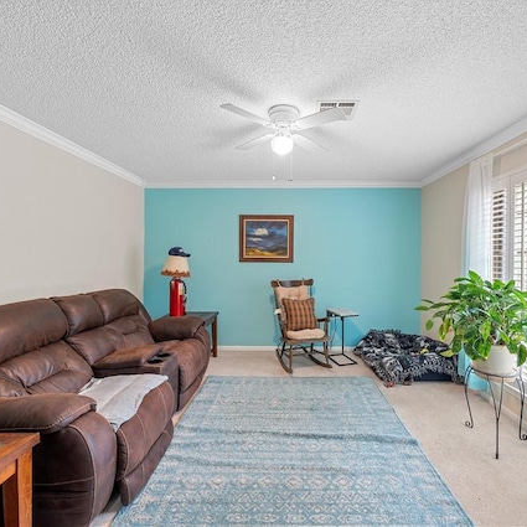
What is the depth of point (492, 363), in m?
2.211
